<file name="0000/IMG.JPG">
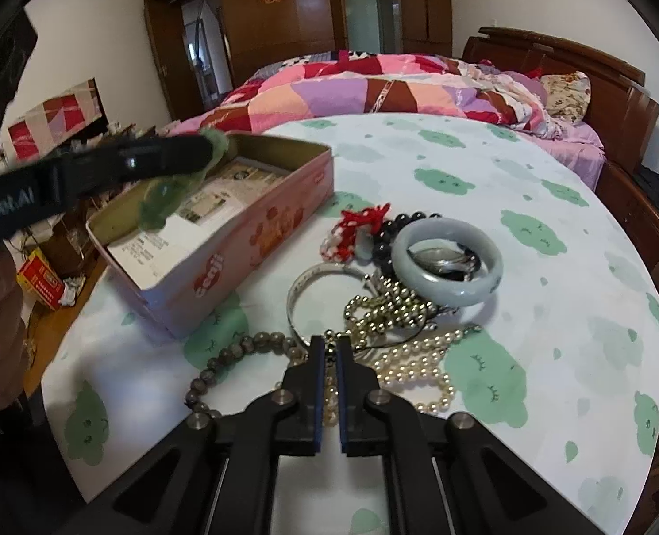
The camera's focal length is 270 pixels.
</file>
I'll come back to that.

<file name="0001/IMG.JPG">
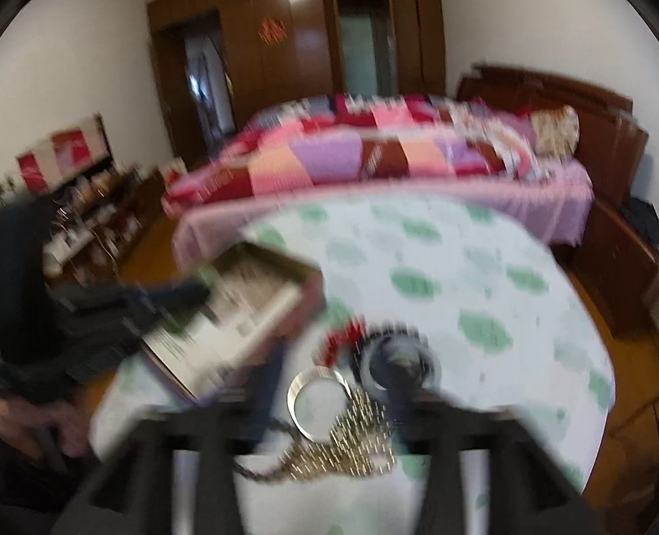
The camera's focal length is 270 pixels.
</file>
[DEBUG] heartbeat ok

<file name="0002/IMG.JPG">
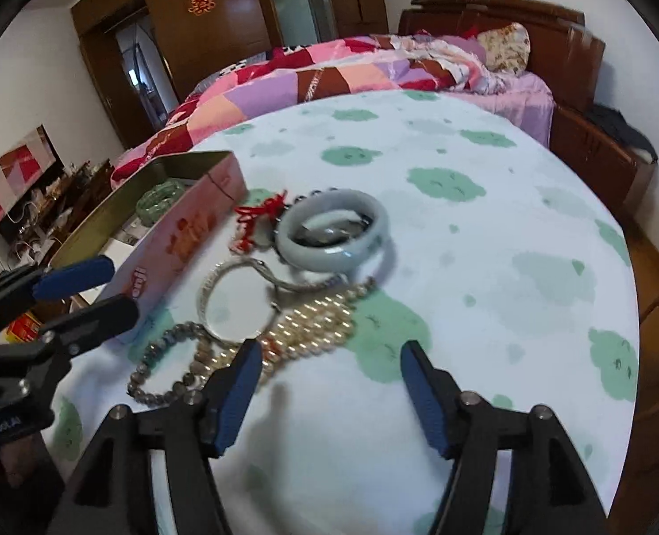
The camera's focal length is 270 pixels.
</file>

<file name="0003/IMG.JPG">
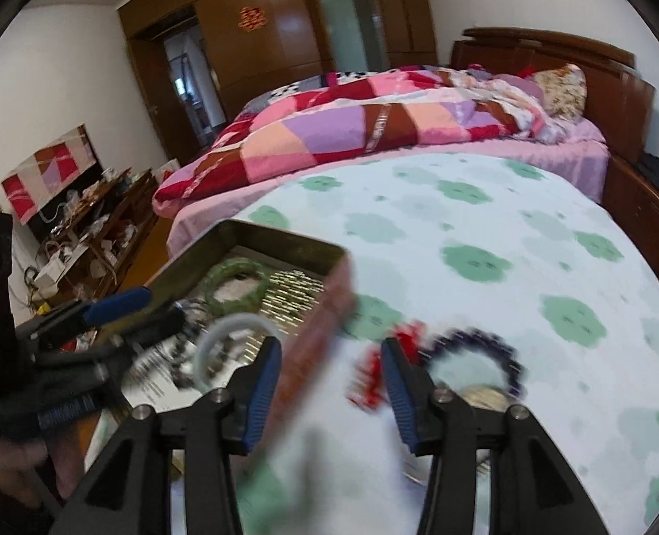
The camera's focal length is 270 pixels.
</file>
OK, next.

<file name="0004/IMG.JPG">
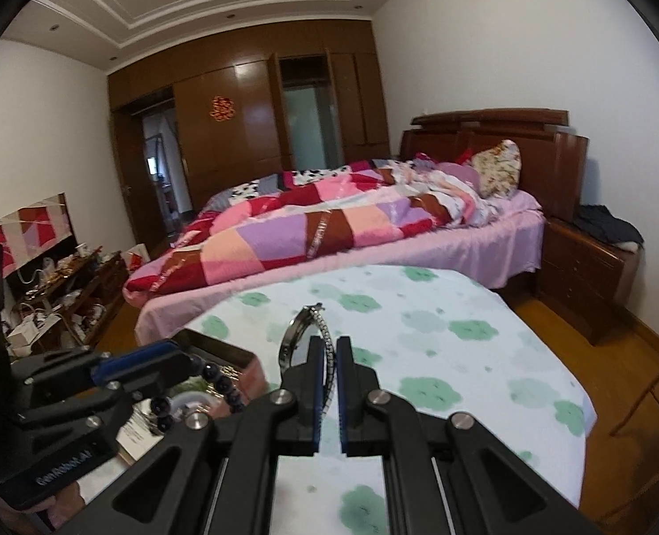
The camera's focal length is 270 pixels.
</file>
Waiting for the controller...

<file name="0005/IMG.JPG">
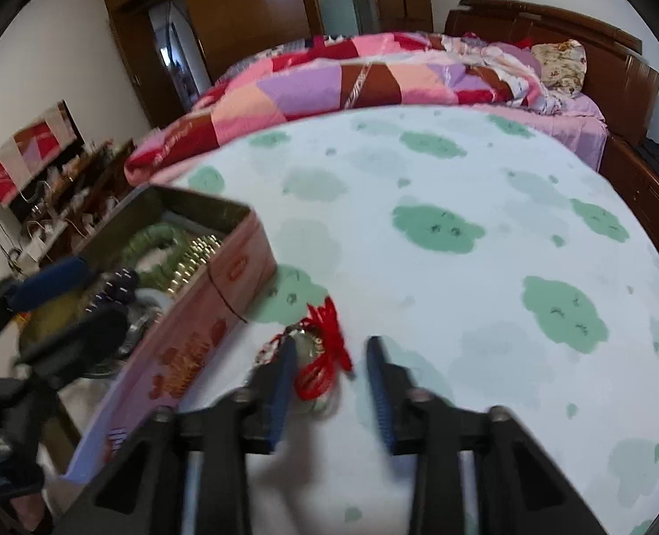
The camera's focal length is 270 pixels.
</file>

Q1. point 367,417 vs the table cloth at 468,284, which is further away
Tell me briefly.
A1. Farther: the table cloth at 468,284

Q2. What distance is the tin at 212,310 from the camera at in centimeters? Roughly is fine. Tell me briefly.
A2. That's 13 cm.

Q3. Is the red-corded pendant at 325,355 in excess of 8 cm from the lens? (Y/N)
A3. Y

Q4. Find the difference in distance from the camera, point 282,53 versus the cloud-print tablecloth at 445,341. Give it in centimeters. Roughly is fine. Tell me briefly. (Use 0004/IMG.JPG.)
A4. That's about 221 cm.

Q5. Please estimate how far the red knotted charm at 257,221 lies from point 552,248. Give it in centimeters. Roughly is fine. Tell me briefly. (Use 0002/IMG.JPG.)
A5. Roughly 23 cm.

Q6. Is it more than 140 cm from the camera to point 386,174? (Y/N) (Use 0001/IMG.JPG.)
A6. N

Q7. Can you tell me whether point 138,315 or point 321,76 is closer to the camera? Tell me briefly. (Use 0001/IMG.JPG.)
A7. Pretty sure it's point 138,315.

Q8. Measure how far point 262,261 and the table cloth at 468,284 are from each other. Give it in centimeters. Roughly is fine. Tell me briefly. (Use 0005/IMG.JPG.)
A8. The distance is about 12 cm.

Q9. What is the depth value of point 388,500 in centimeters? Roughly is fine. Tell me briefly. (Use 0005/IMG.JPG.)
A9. 8 cm or so.

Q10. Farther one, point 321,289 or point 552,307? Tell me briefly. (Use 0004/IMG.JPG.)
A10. Point 552,307.

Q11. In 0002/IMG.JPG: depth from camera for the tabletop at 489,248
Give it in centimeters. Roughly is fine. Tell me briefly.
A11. Roughly 16 cm.

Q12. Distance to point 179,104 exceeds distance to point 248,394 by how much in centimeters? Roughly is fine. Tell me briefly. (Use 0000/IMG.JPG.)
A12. My estimate is 254 cm.

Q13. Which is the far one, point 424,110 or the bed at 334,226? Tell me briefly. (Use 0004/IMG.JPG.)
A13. Point 424,110, by depth.

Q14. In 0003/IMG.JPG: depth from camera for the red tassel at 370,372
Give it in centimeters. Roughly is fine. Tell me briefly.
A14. 17 cm, roughly.

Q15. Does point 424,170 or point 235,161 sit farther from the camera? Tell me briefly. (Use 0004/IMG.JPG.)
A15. Point 235,161, I'd say.

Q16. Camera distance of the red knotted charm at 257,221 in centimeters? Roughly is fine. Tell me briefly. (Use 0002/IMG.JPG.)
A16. Maybe 21 cm.

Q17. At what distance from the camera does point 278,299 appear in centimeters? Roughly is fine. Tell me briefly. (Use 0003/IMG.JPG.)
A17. The depth is 22 cm.

